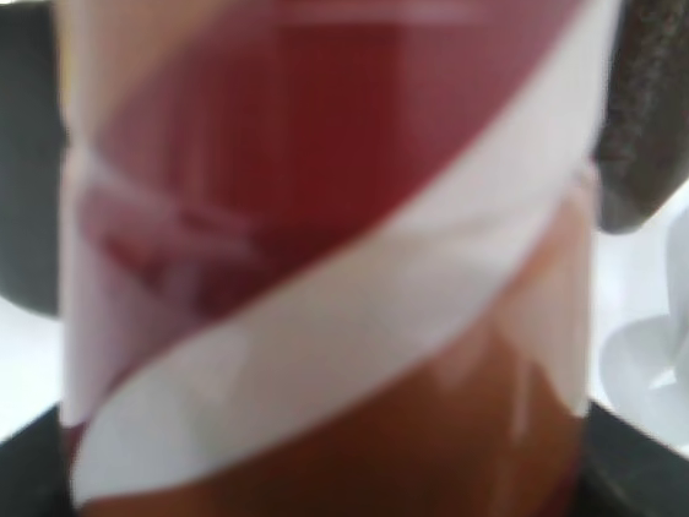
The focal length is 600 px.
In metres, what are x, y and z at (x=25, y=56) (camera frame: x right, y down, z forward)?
(-0.060, -0.038, 0.112)

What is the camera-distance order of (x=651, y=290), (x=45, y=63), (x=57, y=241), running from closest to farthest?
(x=45, y=63), (x=57, y=241), (x=651, y=290)

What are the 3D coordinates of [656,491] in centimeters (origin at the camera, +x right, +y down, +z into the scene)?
(3.4, 2.5, 6.7)

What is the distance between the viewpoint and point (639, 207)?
0.192 m

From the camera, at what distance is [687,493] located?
0.066 m

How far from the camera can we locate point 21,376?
0.483ft

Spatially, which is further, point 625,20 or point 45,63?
point 625,20

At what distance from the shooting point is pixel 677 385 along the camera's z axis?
0.514 feet

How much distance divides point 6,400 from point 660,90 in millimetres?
185

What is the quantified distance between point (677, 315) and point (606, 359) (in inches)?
1.13

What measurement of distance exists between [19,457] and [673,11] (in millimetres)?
168

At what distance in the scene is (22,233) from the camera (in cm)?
14.0

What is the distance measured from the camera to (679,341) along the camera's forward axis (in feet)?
0.545

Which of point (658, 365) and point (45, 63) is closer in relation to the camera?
point (45, 63)

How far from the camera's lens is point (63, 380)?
0.145 metres

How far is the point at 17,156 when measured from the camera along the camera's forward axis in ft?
0.414

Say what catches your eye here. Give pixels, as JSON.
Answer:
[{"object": "bottle", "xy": [326, 278]}]

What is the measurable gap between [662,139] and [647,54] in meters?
0.028
